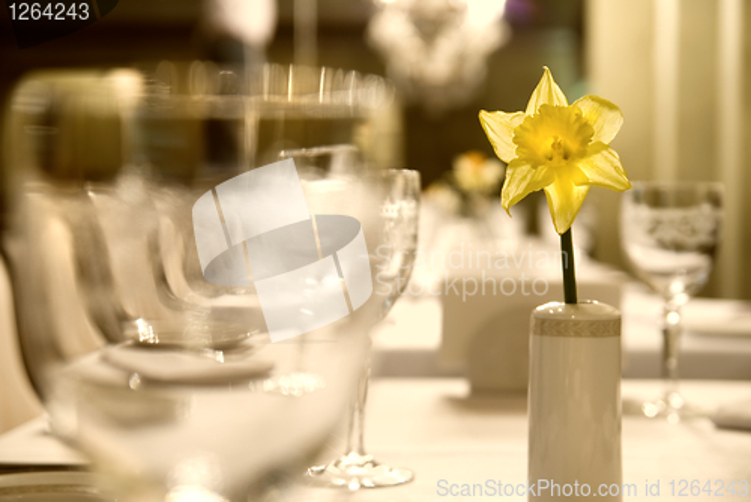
1. nearer the camera? the yellow daffodil or the glass stem near (670, 349)
the yellow daffodil
2. Size comparison between the glass stem near (670, 349) and the wine glass near (385, 299), please. Which is bigger?
the wine glass
3. Can u tell how long the glass base near (358, 474) is
~6.2 cm
4. How broad is the glass stem near (670, 349)?
~1.2 cm
5. Measure the width of the yellow daffodil from the image.
~7.4 cm
